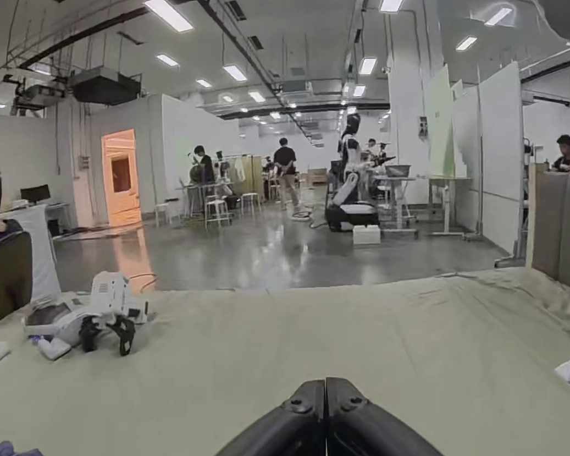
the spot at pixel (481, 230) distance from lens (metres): 2.996
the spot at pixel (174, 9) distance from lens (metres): 3.597
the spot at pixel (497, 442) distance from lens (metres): 0.292
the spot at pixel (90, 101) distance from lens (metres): 5.967
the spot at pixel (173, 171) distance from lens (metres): 6.581
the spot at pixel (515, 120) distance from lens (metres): 2.012
